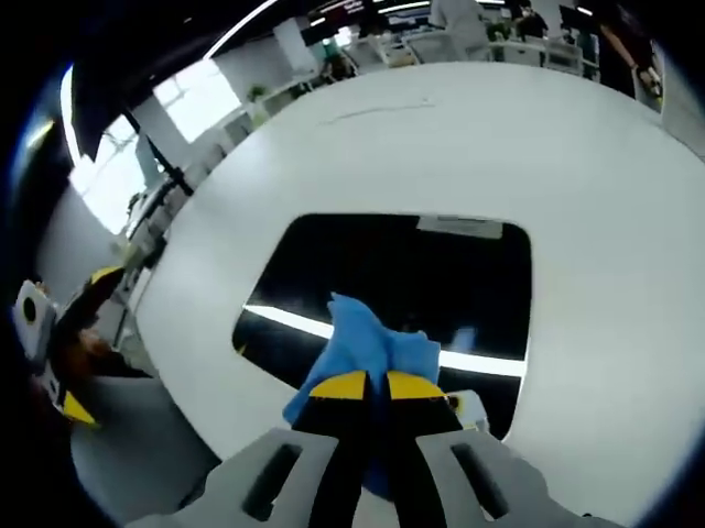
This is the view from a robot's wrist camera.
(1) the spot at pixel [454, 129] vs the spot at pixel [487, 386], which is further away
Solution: The spot at pixel [454, 129]
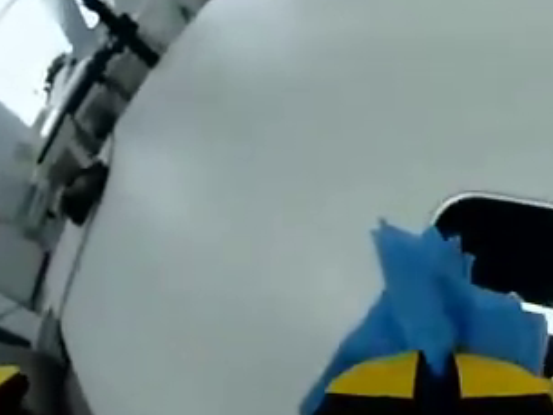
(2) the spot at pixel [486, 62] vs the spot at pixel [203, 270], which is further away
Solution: The spot at pixel [203, 270]
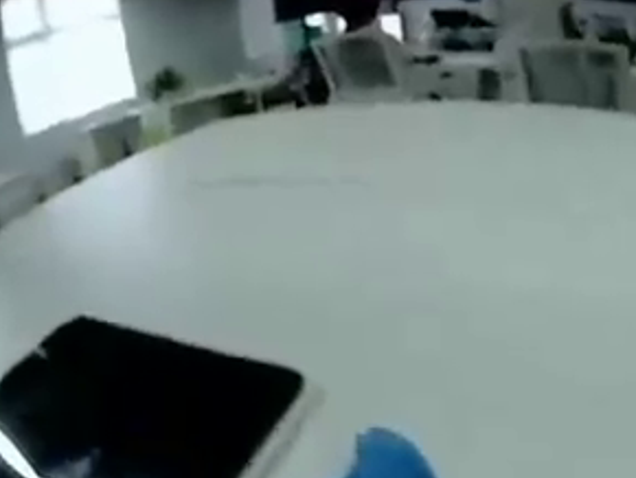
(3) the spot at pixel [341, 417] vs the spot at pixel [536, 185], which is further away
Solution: The spot at pixel [536, 185]
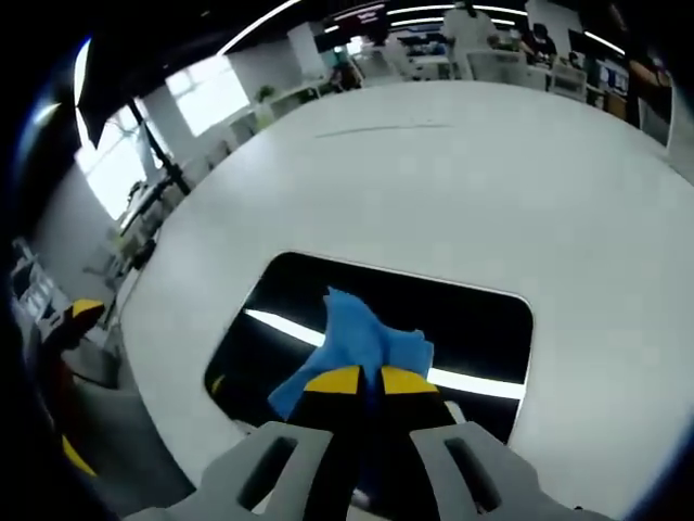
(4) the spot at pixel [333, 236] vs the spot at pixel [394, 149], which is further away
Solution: The spot at pixel [394, 149]
